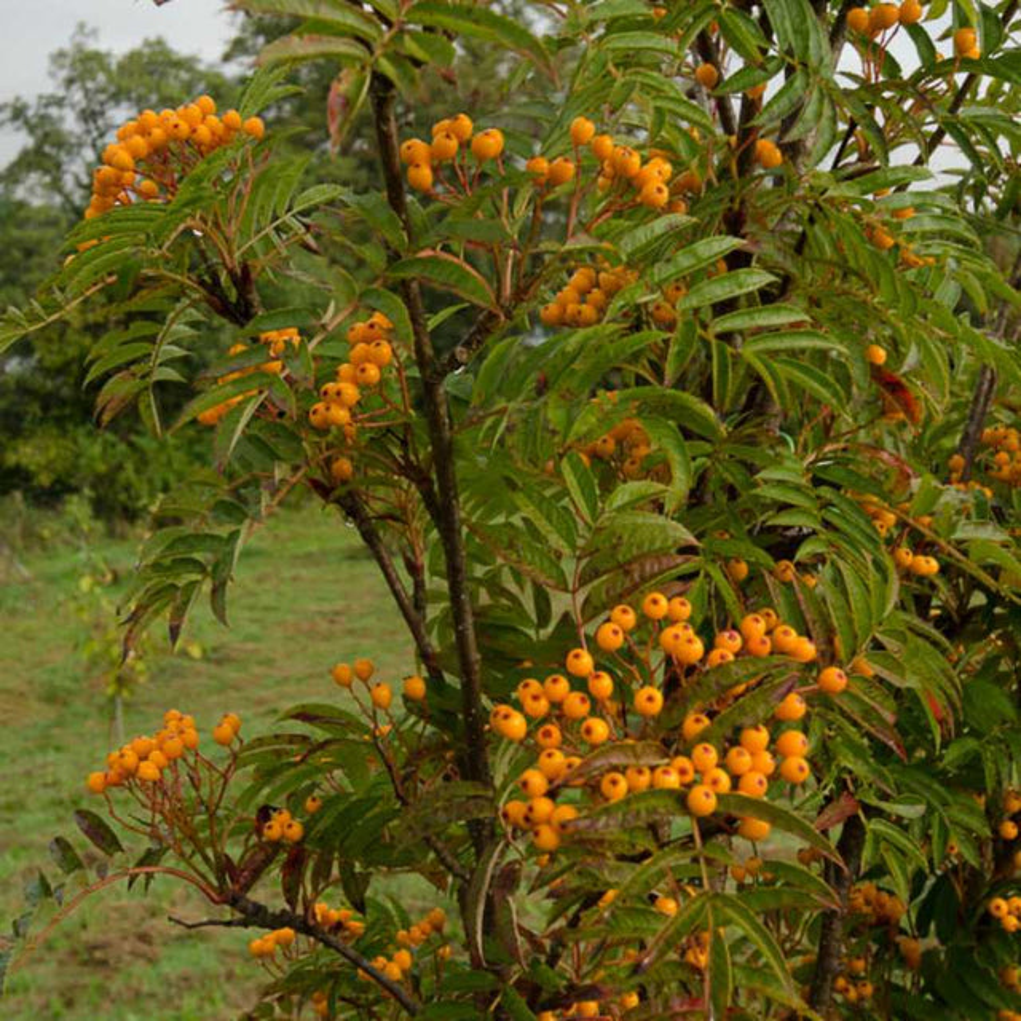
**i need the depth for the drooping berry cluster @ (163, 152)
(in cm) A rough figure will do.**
64 cm

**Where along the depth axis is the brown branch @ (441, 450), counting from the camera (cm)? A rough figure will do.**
59 cm

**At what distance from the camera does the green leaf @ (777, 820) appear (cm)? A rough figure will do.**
53 cm

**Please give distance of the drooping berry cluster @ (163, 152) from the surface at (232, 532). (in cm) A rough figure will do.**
15 cm

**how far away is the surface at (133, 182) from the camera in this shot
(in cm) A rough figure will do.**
65 cm

